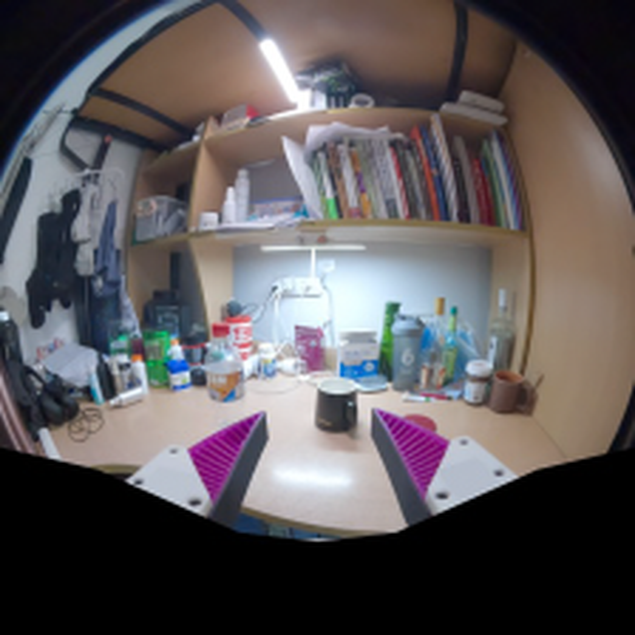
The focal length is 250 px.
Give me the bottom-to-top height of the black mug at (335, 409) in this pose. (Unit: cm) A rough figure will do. 10
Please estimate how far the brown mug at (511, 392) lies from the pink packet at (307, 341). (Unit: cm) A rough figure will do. 67
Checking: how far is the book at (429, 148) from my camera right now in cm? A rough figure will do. 52
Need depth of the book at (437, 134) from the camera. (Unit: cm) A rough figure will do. 48
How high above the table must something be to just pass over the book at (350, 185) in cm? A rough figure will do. 71
